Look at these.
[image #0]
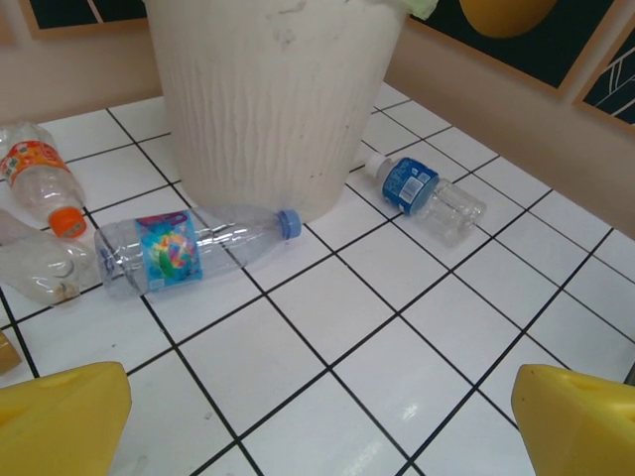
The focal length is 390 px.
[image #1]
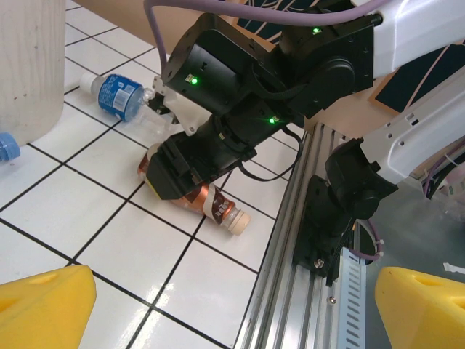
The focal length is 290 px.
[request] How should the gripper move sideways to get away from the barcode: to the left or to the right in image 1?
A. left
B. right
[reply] B
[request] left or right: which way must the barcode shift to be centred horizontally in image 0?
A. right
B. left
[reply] B
